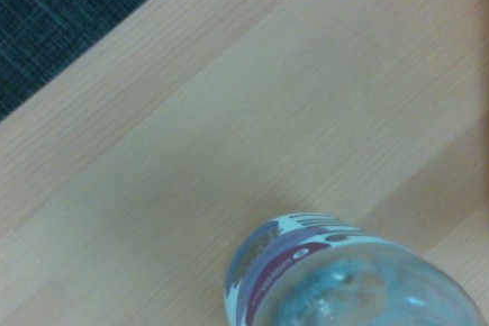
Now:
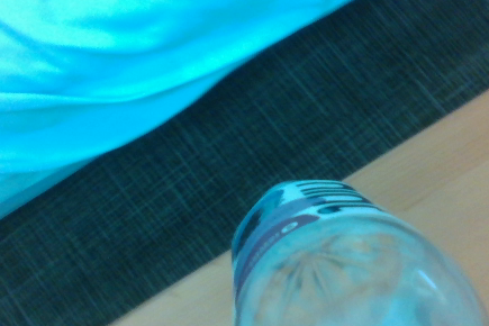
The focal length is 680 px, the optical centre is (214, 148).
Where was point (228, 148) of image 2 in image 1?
out of view
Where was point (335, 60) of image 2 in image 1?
out of view
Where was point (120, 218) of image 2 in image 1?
out of view
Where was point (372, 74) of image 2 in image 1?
out of view
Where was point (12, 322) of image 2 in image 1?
out of view
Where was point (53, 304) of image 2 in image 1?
out of view
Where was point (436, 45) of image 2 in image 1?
out of view
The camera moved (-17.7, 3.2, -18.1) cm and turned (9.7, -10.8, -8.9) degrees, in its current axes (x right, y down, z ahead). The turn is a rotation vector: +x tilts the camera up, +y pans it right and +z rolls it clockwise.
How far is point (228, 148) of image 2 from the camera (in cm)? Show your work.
In image 1: out of view, so can't triangulate
Depth by eye ≈ 102.0 cm
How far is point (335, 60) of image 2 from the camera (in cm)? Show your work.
In image 1: out of view, so can't triangulate
Depth by eye ≈ 103.3 cm
